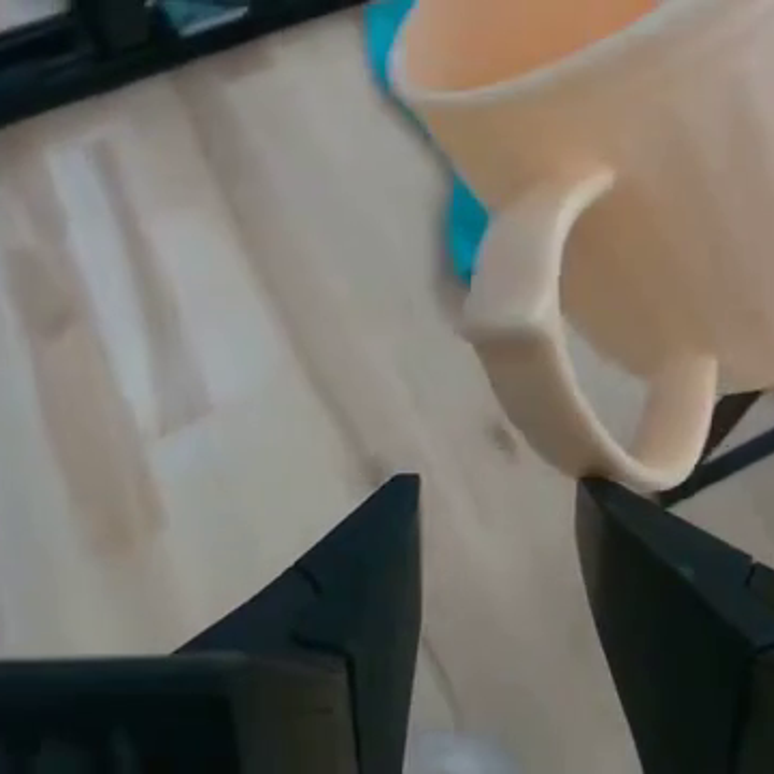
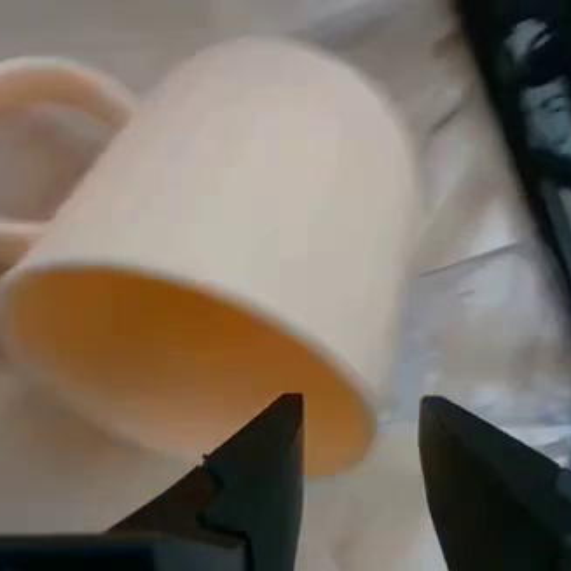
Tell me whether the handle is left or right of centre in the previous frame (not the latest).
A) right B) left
A)
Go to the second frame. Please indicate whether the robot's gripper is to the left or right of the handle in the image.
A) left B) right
B)
